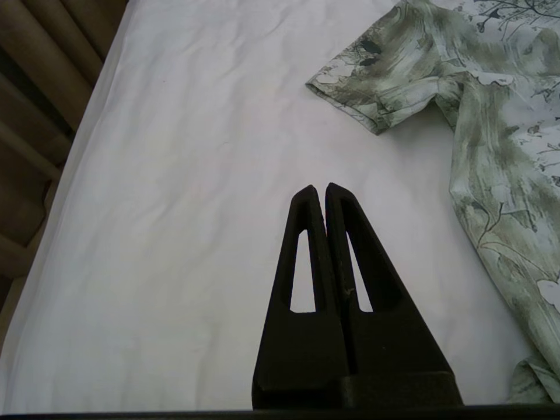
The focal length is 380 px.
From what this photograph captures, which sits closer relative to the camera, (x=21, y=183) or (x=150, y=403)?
(x=150, y=403)

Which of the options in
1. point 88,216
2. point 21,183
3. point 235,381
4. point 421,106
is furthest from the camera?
point 21,183

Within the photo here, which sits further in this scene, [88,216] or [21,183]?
[21,183]

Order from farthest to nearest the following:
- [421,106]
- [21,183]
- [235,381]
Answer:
[21,183]
[421,106]
[235,381]

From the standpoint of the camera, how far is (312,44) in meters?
0.49

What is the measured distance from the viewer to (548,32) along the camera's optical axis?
1.229 feet

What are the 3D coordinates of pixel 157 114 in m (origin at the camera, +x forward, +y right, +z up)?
(0.475, -0.154, 0.119)

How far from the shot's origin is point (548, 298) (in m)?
0.24

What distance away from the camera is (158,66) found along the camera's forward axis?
0.53 metres

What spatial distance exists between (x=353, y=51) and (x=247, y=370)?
37.2cm

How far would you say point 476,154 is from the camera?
32.3 cm

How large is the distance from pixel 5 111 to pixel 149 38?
0.92 meters

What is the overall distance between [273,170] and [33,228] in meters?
1.23

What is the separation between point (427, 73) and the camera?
0.41 meters

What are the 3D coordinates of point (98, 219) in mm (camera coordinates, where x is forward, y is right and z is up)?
(402, -193, -10)

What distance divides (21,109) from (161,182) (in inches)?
46.11

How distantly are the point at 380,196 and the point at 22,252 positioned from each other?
1.26 metres

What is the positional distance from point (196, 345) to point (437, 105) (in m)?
0.32

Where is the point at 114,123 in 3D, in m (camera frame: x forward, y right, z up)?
(0.485, -0.212, 0.110)

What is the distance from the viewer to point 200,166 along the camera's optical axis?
410 millimetres

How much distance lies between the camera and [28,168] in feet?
4.18

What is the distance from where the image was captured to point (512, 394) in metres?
0.23

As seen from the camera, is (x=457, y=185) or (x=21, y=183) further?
(x=21, y=183)
